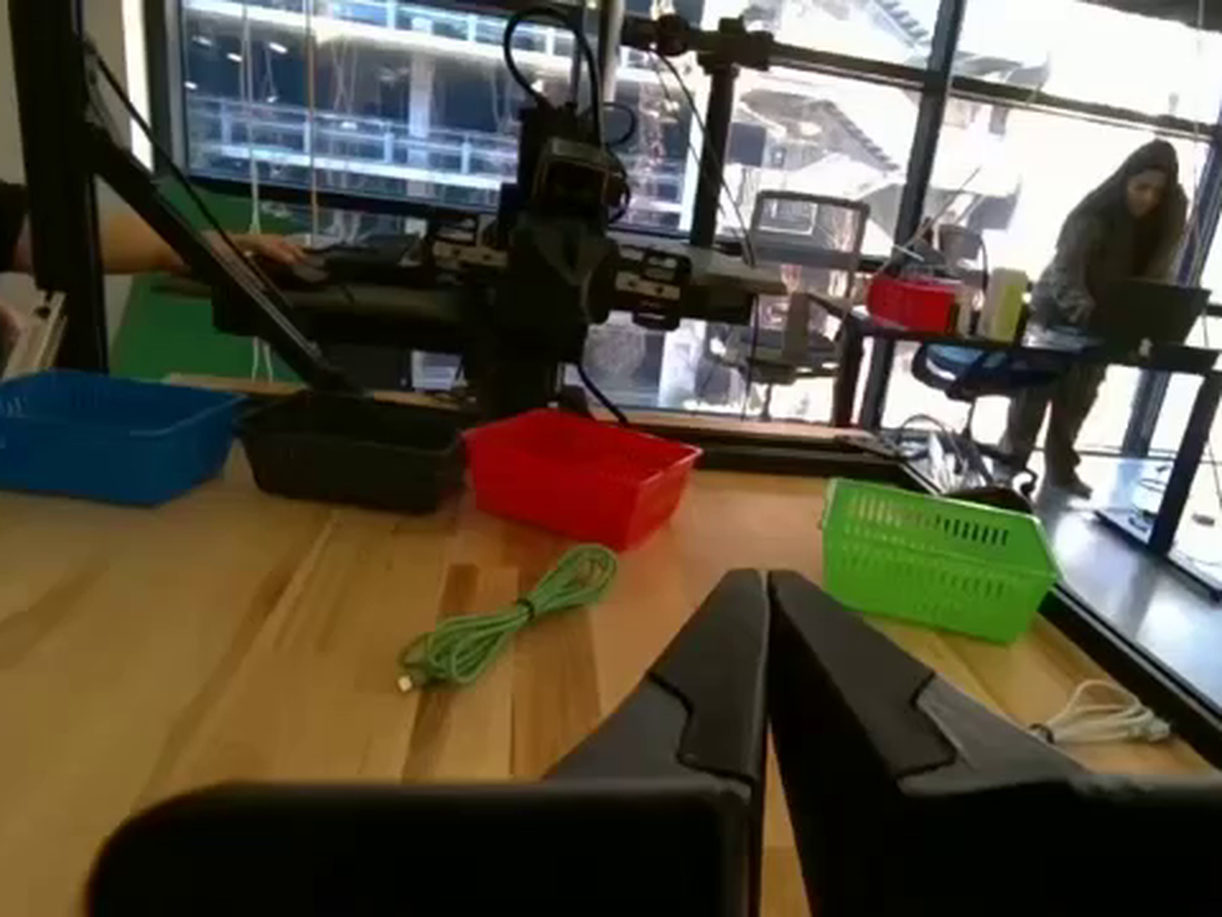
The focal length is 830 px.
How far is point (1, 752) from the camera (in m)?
0.329
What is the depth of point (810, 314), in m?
3.206
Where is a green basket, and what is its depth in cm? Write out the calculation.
Position in the image: (943, 564)
Edge pixels: (823, 536), (1049, 587)
Size in the image = sqrt((1049 - 823)^2 + (587 - 536)^2) = 232 px
True size ≈ 14.2 cm
Distance = focal length * true size / size in the image = 830 * 14.2 / 232 = 50.8 cm
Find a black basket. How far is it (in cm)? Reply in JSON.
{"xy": [337, 447], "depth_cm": 58.1}
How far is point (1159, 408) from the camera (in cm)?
416.8
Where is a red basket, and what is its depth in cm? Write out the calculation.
Position in the image: (574, 475)
Edge pixels: (466, 447), (675, 503)
Size in the image = sqrt((675 - 466)^2 + (503 - 447)^2) = 216 px
True size ≈ 16.0 cm
Distance = focal length * true size / size in the image = 830 * 16.0 / 216 = 61.5 cm
